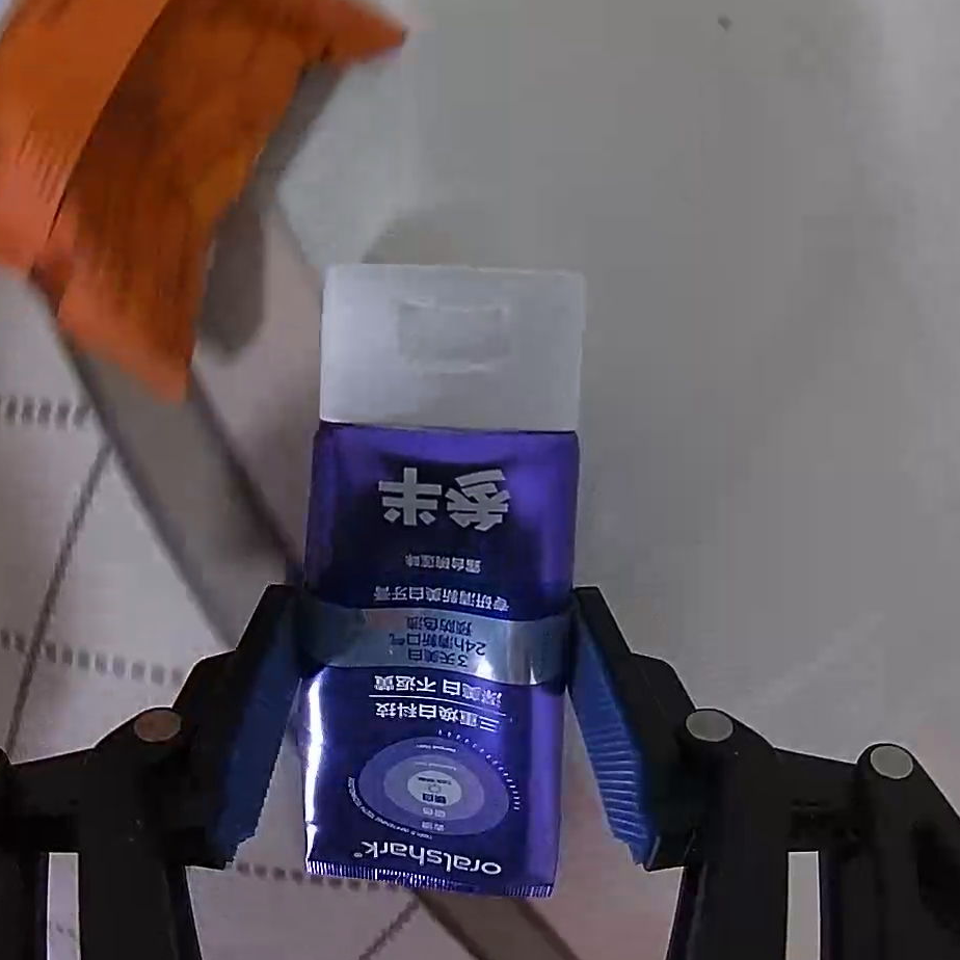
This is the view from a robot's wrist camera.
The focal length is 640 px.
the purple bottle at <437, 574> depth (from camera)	10.0 cm
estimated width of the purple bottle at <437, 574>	4.5 cm
